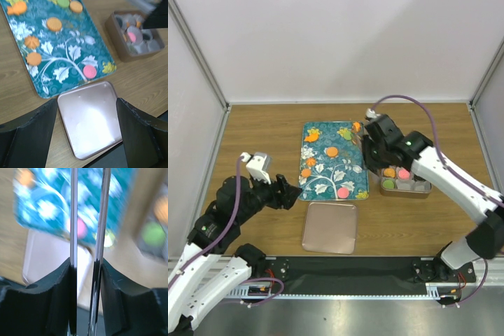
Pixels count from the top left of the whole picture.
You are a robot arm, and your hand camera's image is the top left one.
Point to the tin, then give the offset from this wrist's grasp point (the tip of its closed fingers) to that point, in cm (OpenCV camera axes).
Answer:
(114, 39), offset (10.7, -18.0, 33.8)

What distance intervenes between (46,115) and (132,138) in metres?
0.069

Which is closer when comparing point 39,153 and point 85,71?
point 39,153

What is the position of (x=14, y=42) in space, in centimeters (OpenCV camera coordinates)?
(-19.3, -11.7, 38.6)

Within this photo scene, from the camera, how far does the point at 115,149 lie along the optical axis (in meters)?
0.382

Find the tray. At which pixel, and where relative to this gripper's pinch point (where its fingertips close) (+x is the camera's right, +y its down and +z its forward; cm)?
[76, 52], offset (-2.6, -11.7, 28.4)

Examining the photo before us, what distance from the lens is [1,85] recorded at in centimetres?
34.1

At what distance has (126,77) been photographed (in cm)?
47.4

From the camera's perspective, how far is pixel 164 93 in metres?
0.508

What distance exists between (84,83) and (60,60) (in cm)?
10.2

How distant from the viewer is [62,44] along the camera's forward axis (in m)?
0.427

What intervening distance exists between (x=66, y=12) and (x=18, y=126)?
1.563 feet

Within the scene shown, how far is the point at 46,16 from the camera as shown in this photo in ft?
1.442

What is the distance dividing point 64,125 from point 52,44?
9.36 inches

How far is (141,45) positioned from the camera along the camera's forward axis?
0.519 m

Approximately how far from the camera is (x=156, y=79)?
0.519m

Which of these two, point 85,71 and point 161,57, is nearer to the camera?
point 85,71

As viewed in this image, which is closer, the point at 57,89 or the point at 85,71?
the point at 57,89

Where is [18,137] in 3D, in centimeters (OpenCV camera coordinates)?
(-3.3, 2.7, 6.8)
